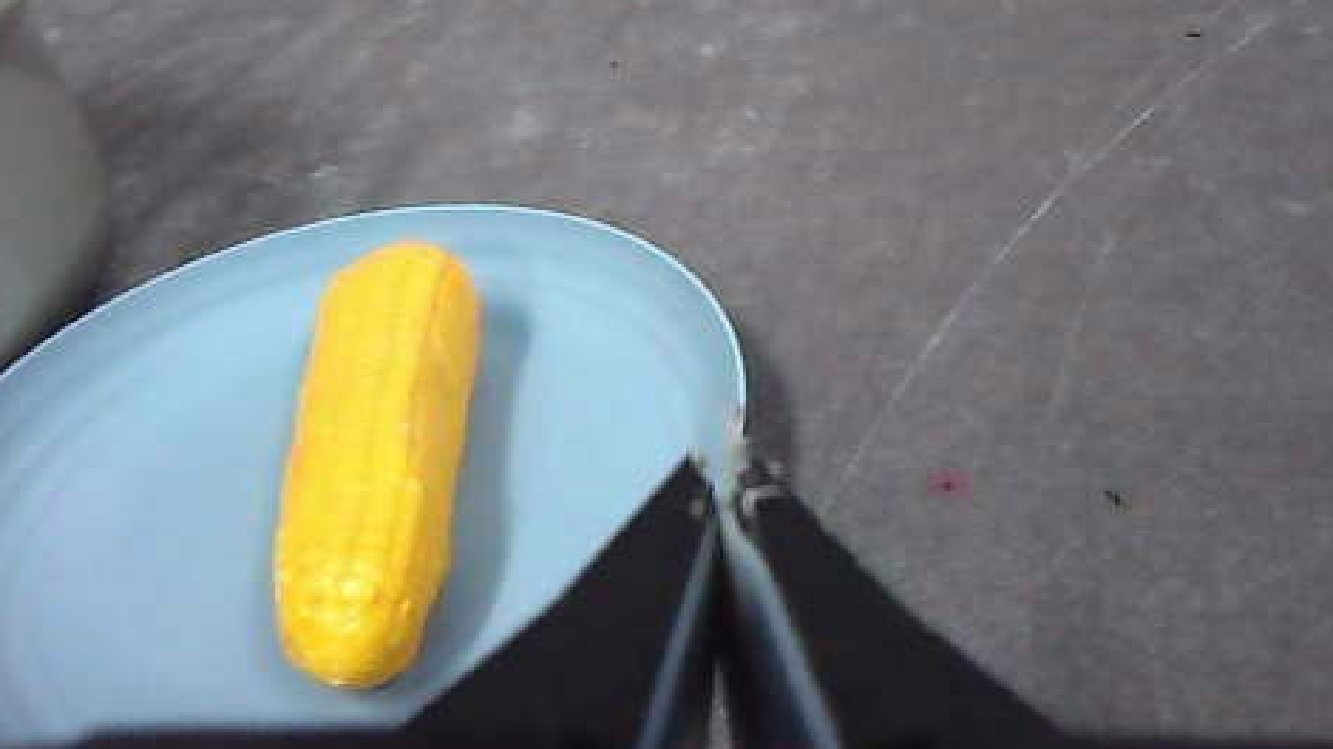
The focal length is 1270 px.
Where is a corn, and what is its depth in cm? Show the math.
Location: (381, 455)
Edges: (289, 451), (458, 475)
Span in the image = √((458 − 289)² + (475 − 451)²) = 171 px
Actual span ≈ 3.6 cm
Depth = focal length × actual span / span in the image = 1270 × 3.6 / 171 = 26.7 cm
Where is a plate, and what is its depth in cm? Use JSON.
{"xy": [49, 557], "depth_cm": 30.0}
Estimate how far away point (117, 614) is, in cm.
28.4
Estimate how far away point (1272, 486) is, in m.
0.29
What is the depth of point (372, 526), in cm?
25.7
